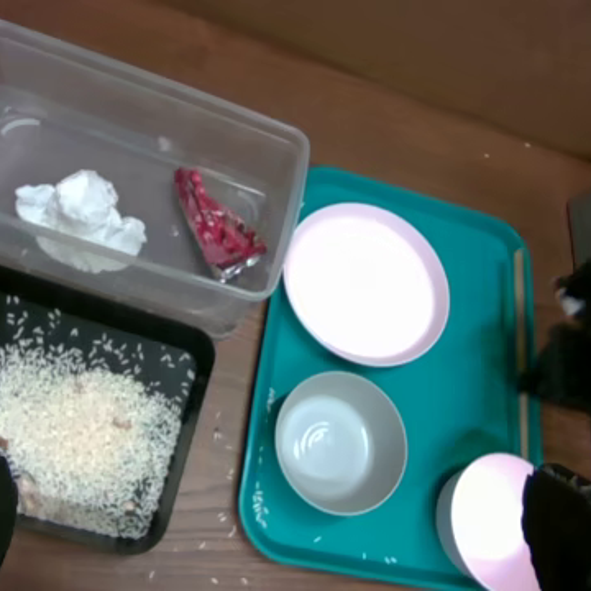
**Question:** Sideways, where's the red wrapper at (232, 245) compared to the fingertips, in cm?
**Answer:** 3.9 centimetres left

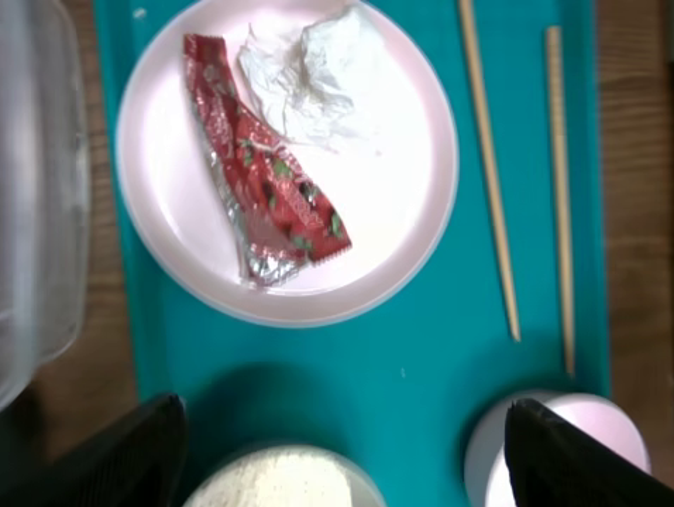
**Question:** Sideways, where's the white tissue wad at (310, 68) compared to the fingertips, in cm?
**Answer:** 1.9 centimetres left

